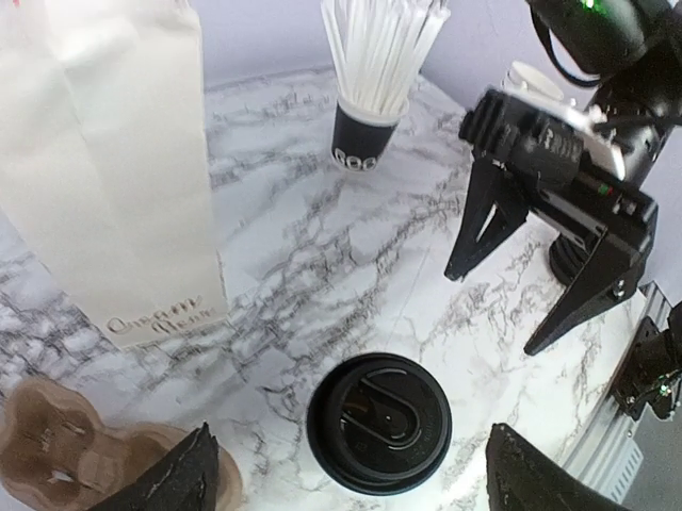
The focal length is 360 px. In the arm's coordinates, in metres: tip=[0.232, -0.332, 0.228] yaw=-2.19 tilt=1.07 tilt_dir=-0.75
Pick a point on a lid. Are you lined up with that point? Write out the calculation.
Lid: at (379, 421)
Where the gripper would land if lowered straight down: (297, 473)
Gap right in the picture ≈ 0.034 m
Gap up in the picture ≈ 0.026 m
Picture right, in the arm's axes = (cos(yaw), sin(yaw)) = (cos(-2.19), sin(-2.19)) = (-0.580, -0.814)
Picture up, in the arm's axes = (-sin(yaw), cos(yaw)) = (0.814, -0.580)
Move = gap right × picture right + gap up × picture up = 0.034 × (-0.580, -0.814) + 0.026 × (0.814, -0.580) = (0.001, -0.043) m
Target = tip + move = (0.232, -0.332) + (0.001, -0.043) = (0.233, -0.375) m
Distance to move = √(0.001² + (-0.043)²) = 0.043 m
Lined up (within 0.02 m)? 0.043 ≥ 0.02, so no
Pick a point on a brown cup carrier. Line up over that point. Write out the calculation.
Brown cup carrier: at (65, 462)
Where the gripper would land if lowered straight down: (297, 473)
Gap right in the picture ≈ -0.204 m
Gap up in the picture ≈ -0.025 m, after correcting for the viewing angle (in raw pixels, the point is above the landing spot)
Picture right, in the arm's axes = (cos(yaw), sin(yaw)) = (cos(-2.19), sin(-2.19)) = (-0.580, -0.814)
Picture up, in the arm's axes = (-sin(yaw), cos(yaw)) = (0.814, -0.580)
Move = gap right × picture right + gap up × picture up = -0.204 × (-0.580, -0.814) + (-0.025) × (0.814, -0.580) = (0.098, 0.181) m
Target = tip + move = (0.232, -0.332) + (0.098, 0.181) = (0.330, -0.151) m
Distance to move = √(0.098² + 0.181²) = 0.206 m
Lined up before the move (within 0.02 m)? 0.206 ≥ 0.02, so no
